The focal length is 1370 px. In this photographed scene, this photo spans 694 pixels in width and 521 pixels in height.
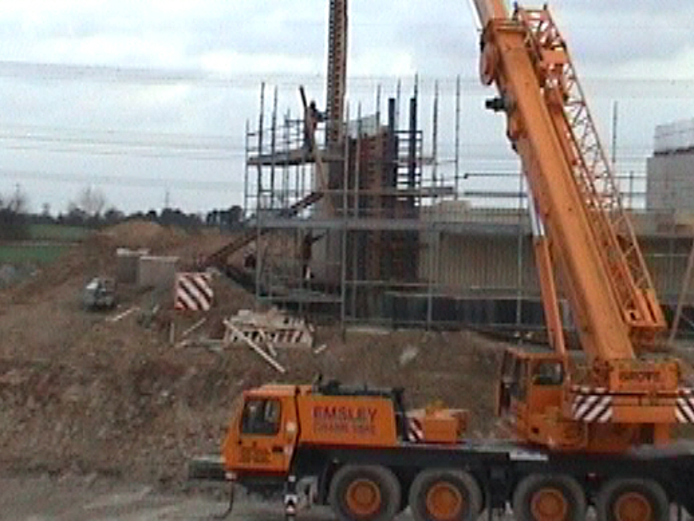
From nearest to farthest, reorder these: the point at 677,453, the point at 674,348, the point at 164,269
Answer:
the point at 677,453 → the point at 674,348 → the point at 164,269

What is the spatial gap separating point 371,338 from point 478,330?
2.94m

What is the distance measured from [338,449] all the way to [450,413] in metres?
2.00

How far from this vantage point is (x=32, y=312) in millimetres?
33517

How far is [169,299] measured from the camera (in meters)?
33.4

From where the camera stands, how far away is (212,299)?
31.6 meters

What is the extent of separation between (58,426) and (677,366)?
497 inches

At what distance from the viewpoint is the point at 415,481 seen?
2031 cm

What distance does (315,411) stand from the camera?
20546mm

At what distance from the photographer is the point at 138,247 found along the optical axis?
43.0 metres

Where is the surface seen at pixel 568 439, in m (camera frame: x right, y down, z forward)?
(3.21, 2.60, 20.01)

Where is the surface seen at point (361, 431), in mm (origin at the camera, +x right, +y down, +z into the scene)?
(208, 2554, 20436)

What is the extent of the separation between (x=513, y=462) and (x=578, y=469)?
0.93m

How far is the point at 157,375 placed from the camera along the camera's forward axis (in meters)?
27.8

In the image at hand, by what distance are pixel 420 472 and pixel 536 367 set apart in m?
2.35

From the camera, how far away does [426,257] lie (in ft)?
106

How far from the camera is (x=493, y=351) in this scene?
2818cm

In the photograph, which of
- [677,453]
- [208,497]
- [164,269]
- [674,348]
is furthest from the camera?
[164,269]

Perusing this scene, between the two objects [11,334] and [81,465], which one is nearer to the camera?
[81,465]

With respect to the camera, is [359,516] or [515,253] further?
[515,253]

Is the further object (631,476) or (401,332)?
(401,332)

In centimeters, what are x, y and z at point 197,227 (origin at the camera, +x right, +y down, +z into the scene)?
(-730, -163, 6652)

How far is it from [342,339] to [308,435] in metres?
8.75
